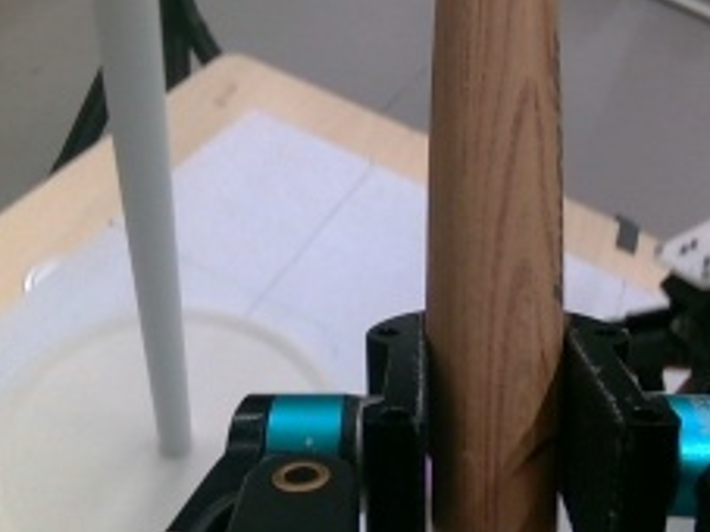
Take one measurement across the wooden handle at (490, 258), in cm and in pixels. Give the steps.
Real span ≈ 1.8 cm
Opposite edges: (430, 258), (561, 258)
Apparent span = 561 − 430 = 131 px
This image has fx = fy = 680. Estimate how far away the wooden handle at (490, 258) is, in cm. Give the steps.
Distance from the camera = focal length × real span ÷ apparent span = 680 × 1.8 ÷ 131 = 9.3 cm
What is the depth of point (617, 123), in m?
2.063
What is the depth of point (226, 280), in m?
0.505
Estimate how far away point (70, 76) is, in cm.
157.9
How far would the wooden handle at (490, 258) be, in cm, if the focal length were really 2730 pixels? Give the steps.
Distance from the camera = focal length × real span ÷ apparent span = 2730 × 1.8 ÷ 131 = 37.5 cm
